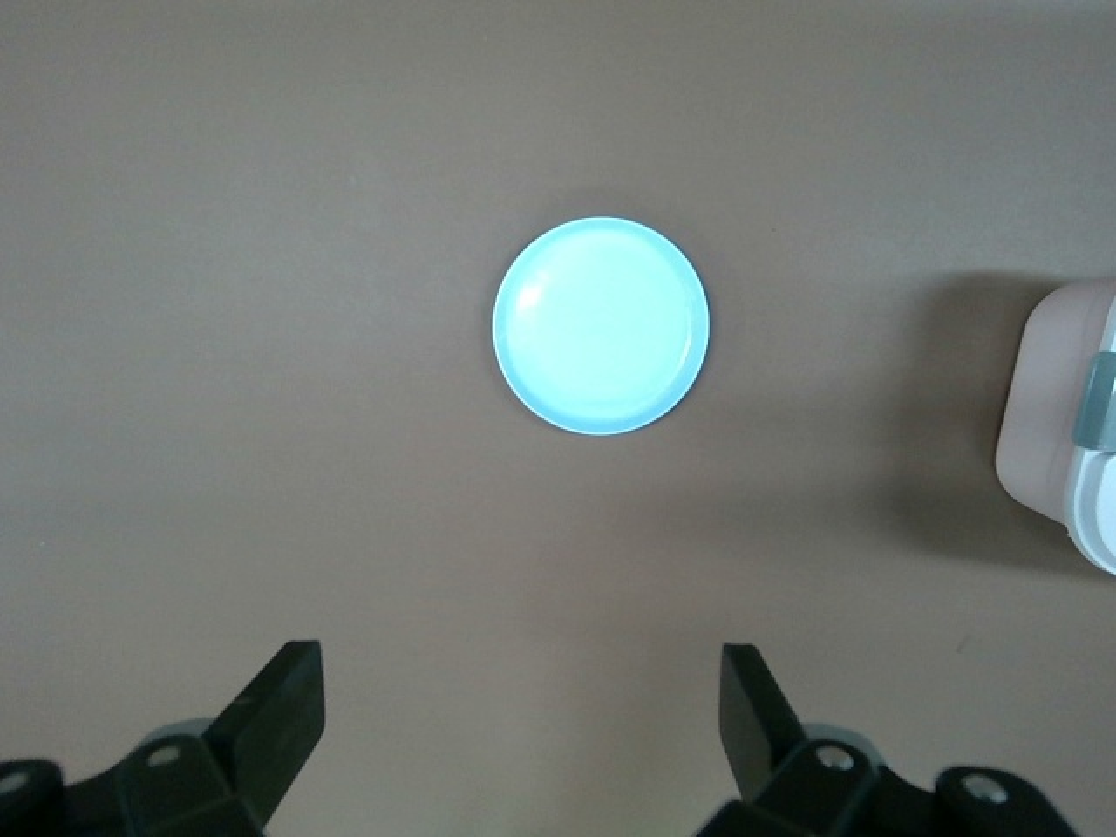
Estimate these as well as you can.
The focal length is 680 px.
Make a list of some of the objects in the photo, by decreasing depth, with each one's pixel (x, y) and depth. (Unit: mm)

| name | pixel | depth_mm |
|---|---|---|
| light blue round lid | [602, 325] | 590 |
| clear plastic food container | [1055, 454] | 498 |

